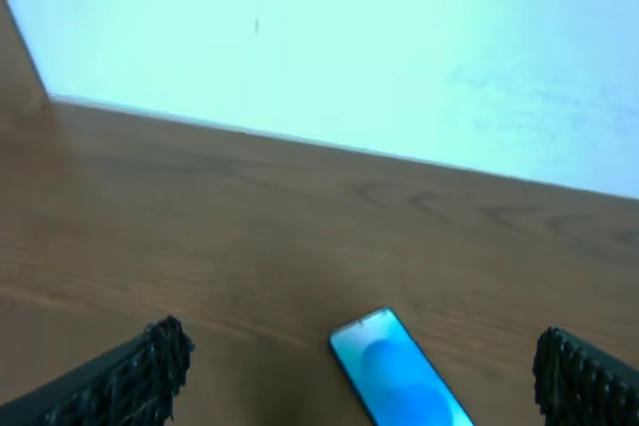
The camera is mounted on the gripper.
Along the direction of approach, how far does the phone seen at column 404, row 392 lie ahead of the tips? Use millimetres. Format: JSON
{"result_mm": 162}
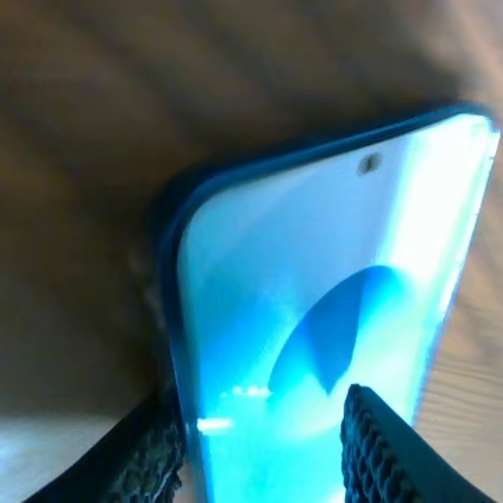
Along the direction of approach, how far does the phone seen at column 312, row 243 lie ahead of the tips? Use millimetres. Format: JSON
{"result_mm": 11}
